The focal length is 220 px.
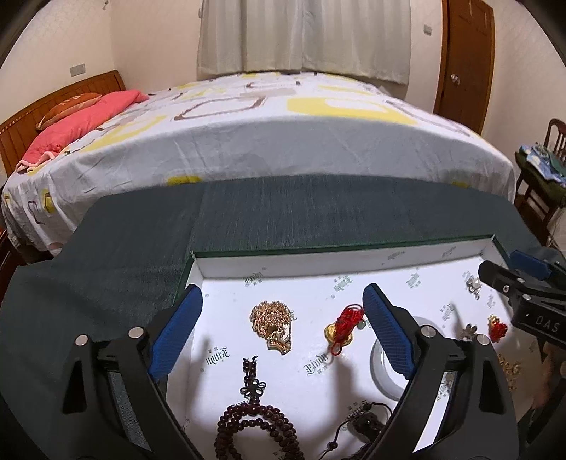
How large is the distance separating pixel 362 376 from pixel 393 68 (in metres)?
1.927

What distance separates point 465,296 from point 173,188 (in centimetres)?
44.0

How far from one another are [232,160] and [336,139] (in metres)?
0.176

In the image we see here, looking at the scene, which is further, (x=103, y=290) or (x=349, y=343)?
(x=103, y=290)

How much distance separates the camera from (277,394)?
0.117 metres

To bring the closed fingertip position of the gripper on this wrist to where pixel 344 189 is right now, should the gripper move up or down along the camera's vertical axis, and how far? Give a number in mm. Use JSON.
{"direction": "up", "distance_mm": 95}

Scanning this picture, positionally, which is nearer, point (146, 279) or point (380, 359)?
point (380, 359)

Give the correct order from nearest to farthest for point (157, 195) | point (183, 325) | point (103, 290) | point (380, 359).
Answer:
point (183, 325)
point (380, 359)
point (103, 290)
point (157, 195)

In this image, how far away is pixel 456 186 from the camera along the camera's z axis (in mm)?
337

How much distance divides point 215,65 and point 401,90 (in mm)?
1527

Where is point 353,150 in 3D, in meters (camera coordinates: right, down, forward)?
(0.117, -0.132, 0.338)

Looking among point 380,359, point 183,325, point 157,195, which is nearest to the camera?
point 183,325

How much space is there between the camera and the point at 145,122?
18.09 inches

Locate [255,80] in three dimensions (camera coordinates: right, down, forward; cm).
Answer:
(-14.9, -79.3, 96.3)

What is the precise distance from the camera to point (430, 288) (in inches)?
6.65

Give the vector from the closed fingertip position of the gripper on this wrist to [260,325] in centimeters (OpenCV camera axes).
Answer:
(-1.7, 3.9, 2.4)

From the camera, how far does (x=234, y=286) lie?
0.593 ft

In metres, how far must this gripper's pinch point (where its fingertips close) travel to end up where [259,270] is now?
0.054

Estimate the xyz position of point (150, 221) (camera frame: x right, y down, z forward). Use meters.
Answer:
(-0.191, -0.010, 0.271)

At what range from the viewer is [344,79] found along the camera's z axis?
114.5 cm

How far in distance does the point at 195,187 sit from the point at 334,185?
0.224 metres

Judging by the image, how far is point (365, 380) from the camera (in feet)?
0.391

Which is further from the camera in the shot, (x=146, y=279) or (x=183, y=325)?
(x=146, y=279)

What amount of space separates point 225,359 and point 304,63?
5.750ft

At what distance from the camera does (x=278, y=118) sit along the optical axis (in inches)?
12.86

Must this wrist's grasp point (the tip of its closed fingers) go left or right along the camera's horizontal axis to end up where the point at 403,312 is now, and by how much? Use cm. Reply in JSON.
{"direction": "right", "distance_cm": 5.4}

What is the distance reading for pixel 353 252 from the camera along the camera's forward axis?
0.172 meters
